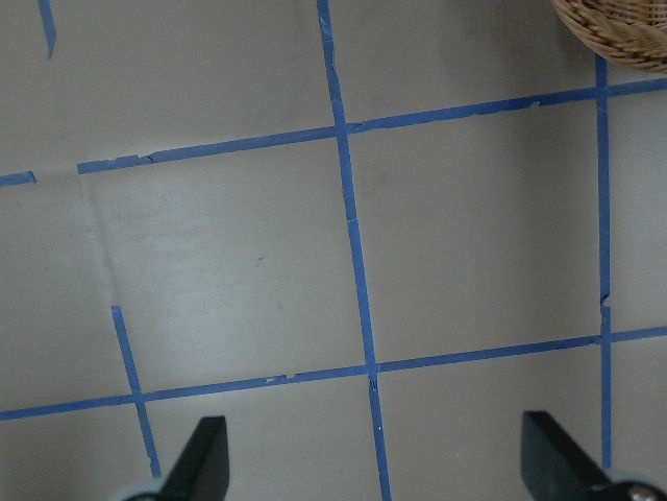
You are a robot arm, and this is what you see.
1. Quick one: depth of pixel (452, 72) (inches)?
~16.8 inches
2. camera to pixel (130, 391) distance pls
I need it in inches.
~19.7 inches
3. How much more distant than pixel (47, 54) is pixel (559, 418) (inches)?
~3.2 inches
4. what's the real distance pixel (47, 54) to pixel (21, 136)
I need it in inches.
~3.1 inches
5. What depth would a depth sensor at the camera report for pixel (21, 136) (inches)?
~17.5 inches
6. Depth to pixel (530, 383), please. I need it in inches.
~19.6 inches
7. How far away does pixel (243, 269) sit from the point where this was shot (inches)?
~18.5 inches
